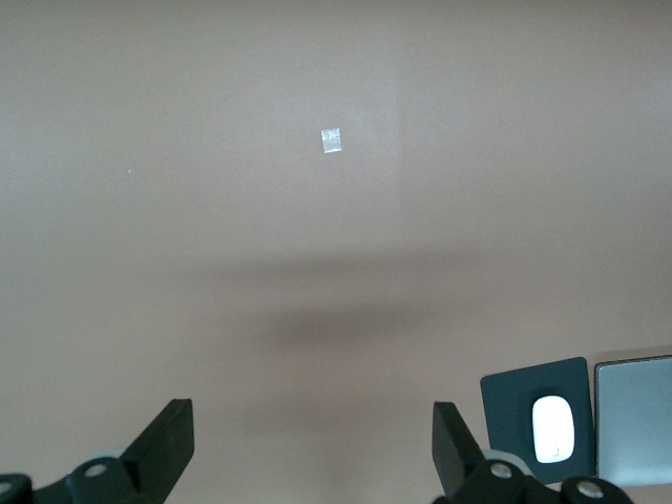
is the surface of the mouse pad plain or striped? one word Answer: plain
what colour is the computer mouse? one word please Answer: white
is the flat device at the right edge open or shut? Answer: it's shut.
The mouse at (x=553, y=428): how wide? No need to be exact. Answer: Around 0.06 m.
